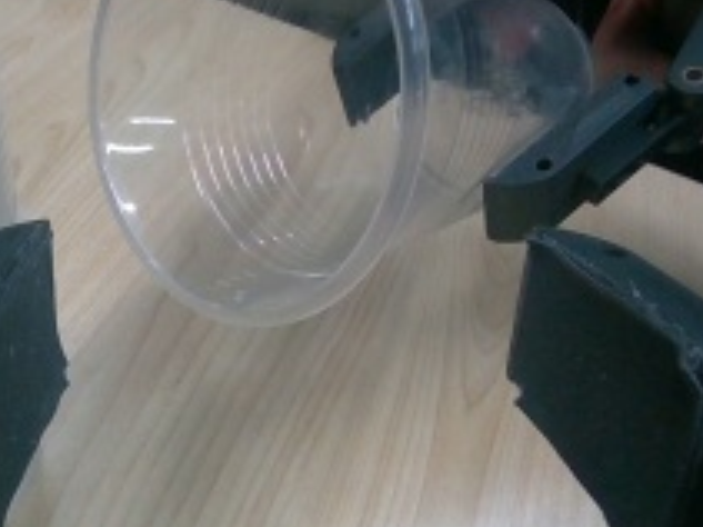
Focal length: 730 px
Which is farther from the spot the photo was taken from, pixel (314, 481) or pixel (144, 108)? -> Pixel (314, 481).
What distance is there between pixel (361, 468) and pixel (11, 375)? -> 193 mm.
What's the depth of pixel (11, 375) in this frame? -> 79 mm.
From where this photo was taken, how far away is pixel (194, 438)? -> 245 mm.
